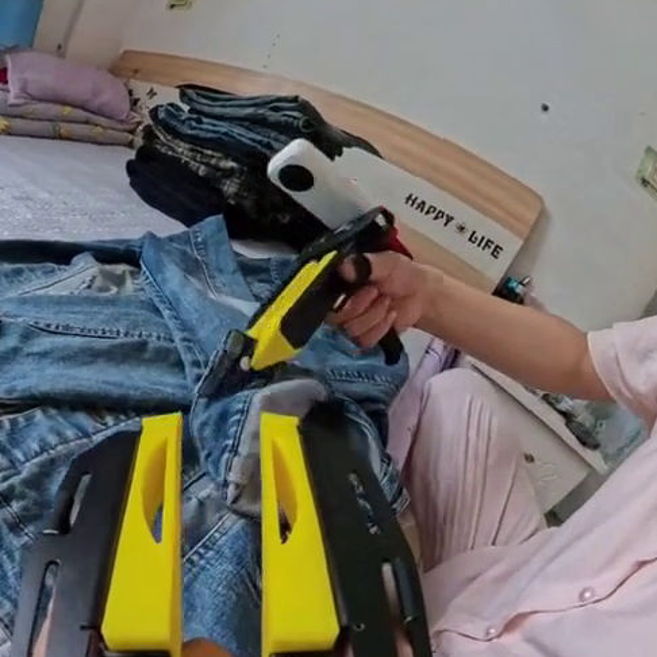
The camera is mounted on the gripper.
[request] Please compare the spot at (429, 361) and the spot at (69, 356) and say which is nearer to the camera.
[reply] spot at (69, 356)
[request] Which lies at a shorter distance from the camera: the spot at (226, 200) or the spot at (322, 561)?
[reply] spot at (322, 561)
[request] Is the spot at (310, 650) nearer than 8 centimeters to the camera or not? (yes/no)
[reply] Yes.
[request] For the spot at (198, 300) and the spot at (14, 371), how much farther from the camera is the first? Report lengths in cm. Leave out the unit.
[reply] 19.2
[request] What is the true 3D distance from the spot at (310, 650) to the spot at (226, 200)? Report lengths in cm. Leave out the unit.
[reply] 97.4
